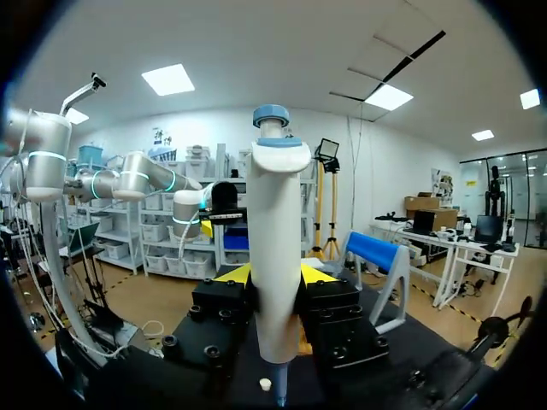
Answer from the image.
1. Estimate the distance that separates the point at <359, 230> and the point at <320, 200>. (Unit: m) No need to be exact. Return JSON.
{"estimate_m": 1.3}
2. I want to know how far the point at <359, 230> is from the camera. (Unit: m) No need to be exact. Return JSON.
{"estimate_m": 2.8}
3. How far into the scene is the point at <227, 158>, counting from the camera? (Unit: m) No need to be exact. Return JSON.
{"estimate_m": 2.5}
